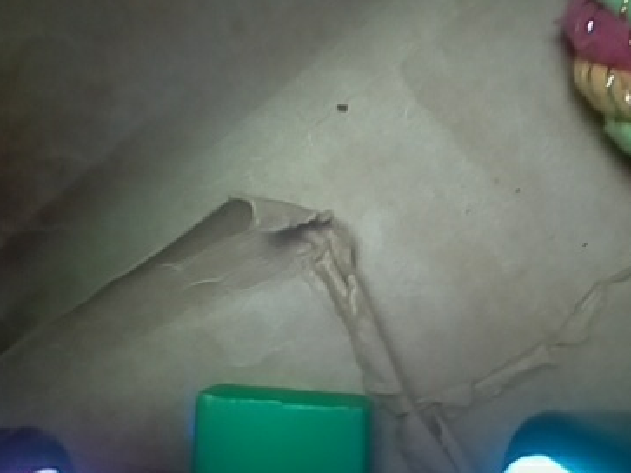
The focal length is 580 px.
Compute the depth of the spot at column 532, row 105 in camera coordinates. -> 0.116m
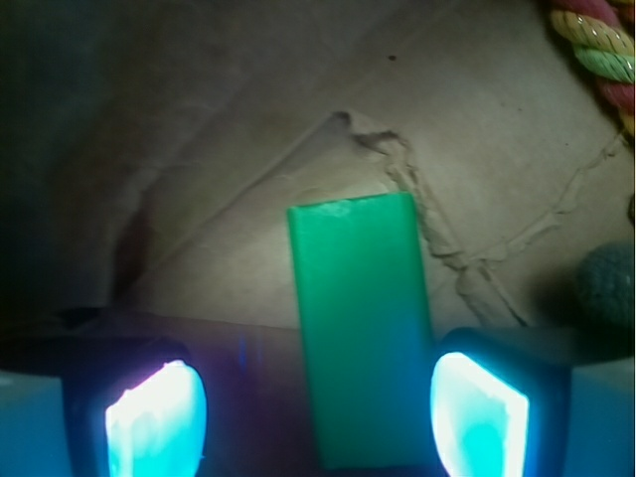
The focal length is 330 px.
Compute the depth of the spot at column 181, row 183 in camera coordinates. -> 0.095m
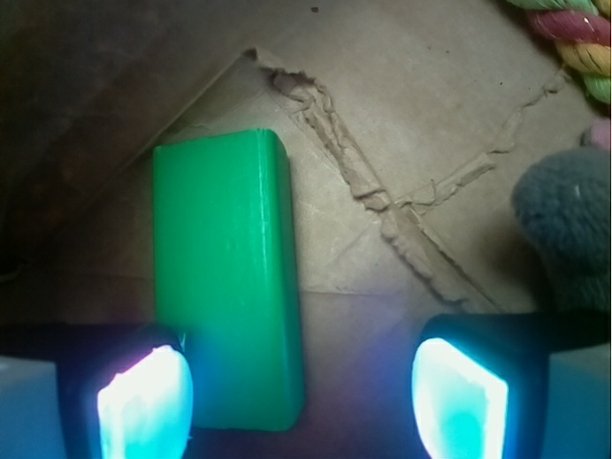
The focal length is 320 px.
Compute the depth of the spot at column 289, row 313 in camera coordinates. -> 0.069m
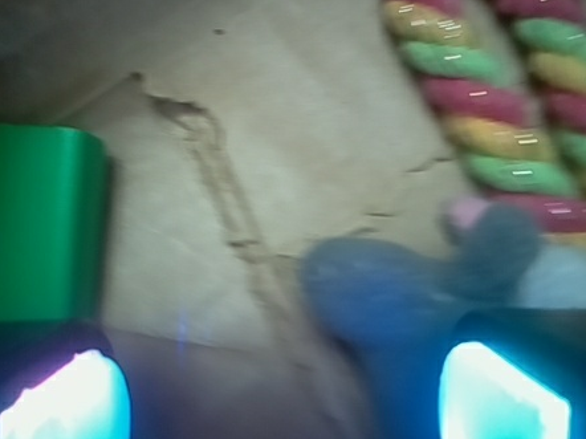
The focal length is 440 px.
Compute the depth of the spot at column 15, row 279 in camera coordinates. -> 0.082m
